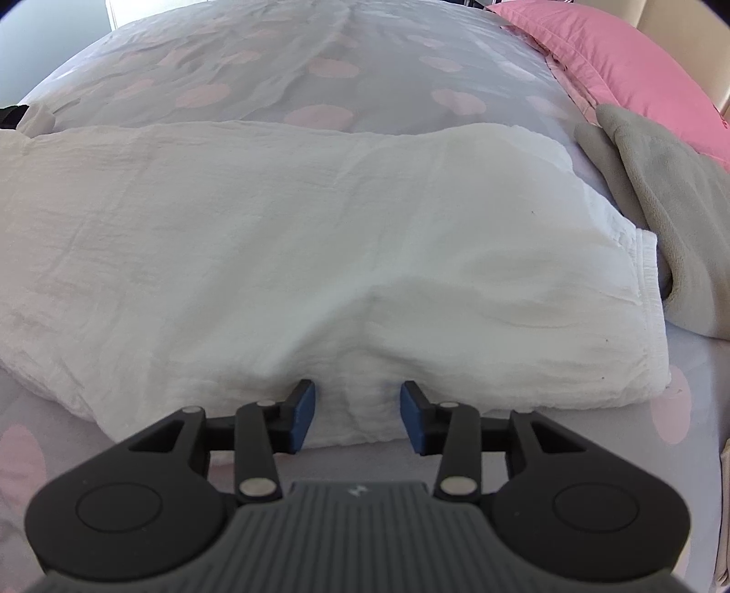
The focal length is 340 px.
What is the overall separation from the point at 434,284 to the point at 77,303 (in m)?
0.237

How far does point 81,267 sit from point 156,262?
75 mm

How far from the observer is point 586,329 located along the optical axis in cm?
17.6

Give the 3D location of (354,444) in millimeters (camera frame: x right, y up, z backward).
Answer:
(-2, -71, -170)

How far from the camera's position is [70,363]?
149 mm

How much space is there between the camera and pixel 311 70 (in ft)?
1.275

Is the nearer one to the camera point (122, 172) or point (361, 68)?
point (122, 172)

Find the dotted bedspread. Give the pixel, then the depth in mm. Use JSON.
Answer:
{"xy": [274, 69], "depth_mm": 390}

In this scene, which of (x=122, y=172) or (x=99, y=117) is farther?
(x=99, y=117)

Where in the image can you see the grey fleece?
[662,219]

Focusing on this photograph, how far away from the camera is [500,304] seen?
184mm

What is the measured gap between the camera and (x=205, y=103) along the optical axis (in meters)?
0.337

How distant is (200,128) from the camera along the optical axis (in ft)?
0.865

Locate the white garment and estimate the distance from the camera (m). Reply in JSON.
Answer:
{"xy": [297, 247], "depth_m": 0.209}

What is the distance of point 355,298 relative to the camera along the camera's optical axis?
162mm

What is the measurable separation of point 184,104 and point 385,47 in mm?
346

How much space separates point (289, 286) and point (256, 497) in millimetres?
149

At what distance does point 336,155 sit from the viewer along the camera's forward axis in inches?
9.57

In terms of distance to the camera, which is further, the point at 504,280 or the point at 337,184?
the point at 337,184

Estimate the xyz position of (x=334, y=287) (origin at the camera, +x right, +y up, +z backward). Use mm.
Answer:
(-14, 12, -193)
